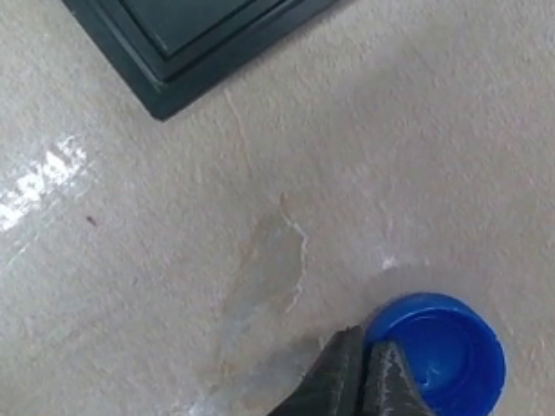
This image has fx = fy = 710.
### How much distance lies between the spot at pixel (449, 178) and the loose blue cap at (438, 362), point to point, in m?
0.041

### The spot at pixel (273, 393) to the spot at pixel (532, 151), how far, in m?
0.078

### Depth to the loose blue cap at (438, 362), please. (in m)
0.153

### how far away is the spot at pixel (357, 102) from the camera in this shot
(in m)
0.146

